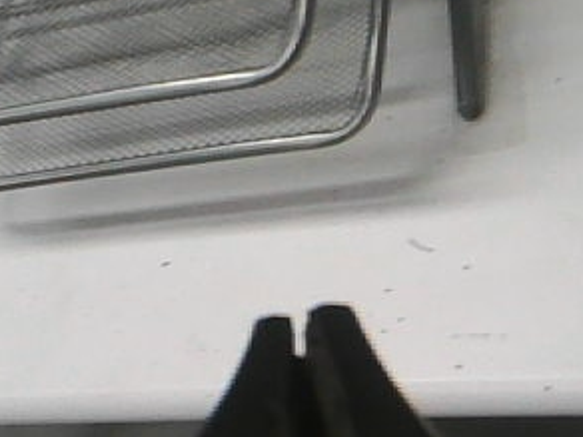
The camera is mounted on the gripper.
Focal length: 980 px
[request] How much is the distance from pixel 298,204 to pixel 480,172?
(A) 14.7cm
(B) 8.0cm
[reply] B
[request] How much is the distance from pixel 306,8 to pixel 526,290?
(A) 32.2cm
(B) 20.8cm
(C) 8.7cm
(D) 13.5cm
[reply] D
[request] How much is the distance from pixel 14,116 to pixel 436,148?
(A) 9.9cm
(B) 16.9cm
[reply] B
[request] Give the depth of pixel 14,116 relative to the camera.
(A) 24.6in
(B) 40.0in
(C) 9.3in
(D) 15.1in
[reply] D
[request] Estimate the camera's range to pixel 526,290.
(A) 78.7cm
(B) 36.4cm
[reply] B
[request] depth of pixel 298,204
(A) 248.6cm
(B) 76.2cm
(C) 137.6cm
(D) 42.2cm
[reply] D
